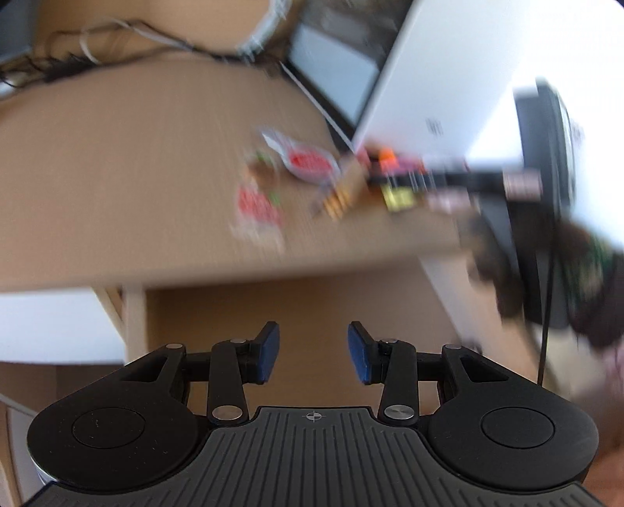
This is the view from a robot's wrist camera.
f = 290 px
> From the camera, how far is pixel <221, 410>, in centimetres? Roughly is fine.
Around 6 cm.
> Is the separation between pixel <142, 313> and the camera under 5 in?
no
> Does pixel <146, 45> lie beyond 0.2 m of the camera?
yes
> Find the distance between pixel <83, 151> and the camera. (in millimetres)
Roughly 241 mm.
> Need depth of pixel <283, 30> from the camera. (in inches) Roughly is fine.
About 19 in from the camera.
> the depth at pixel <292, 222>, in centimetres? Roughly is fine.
It's roughly 26 cm from the lens.
